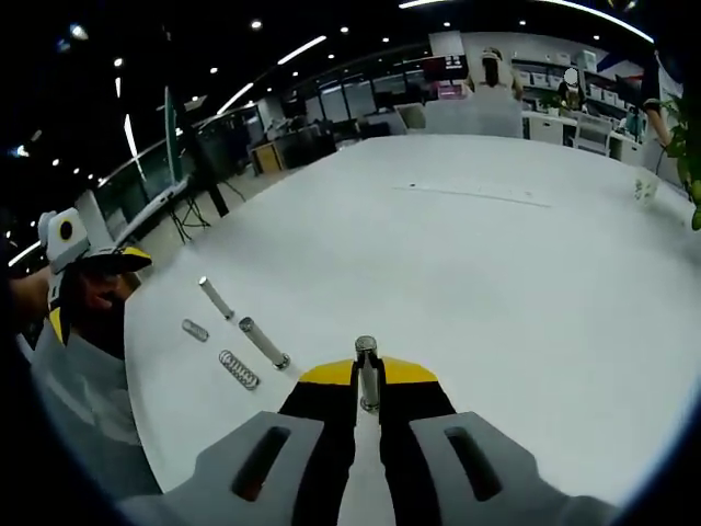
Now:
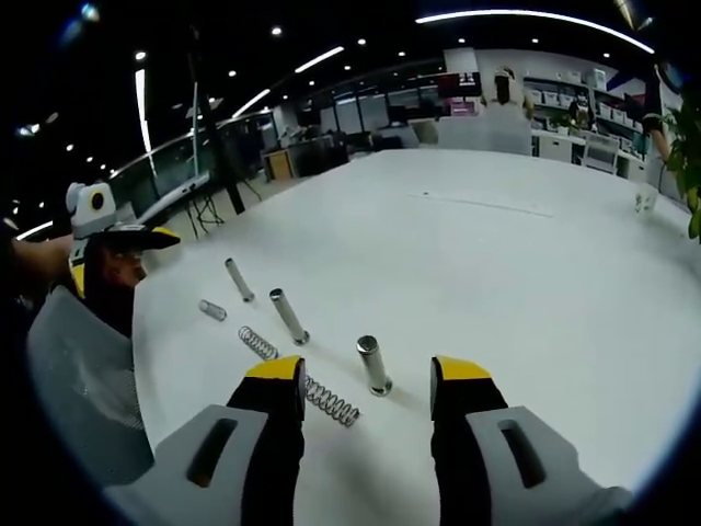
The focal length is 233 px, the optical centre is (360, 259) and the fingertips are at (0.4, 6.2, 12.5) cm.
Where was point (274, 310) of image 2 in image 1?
[247, 338]
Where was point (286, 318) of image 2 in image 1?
[260, 345]
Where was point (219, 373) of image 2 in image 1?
[206, 399]
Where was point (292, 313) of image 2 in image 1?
[267, 340]
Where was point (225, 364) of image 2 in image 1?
[212, 388]
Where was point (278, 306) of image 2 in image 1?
[250, 335]
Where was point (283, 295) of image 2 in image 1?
[253, 324]
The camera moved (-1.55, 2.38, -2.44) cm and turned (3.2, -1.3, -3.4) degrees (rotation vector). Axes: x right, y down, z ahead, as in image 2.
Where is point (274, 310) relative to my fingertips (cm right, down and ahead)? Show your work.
Match in image 1: (247, 338)
Lens distortion: too large to triangulate
Estimated depth ≈ 24.3 cm
Right of the camera ≈ -9.6 cm
Down from the camera ≈ 5.7 cm
Offset = (right, down, depth) − fingertips = (-9.6, 5.7, 24.3) − (0.4, 6.2, 12.5) = (-10.0, -0.5, 11.8) cm
Is that point where the fingertips would close? no
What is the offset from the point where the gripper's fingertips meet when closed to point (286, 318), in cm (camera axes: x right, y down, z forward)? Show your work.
Match in image 1: (260, 345)
Lens distortion: too large to triangulate
Estimated depth ≈ 18.0 cm
Right of the camera ≈ -6.1 cm
Down from the camera ≈ 4.9 cm
Offset = (right, down, depth) − fingertips = (-6.1, 4.9, 18.0) − (0.4, 6.2, 12.5) = (-6.5, -1.3, 5.5) cm
Is that point where the fingertips would close? no
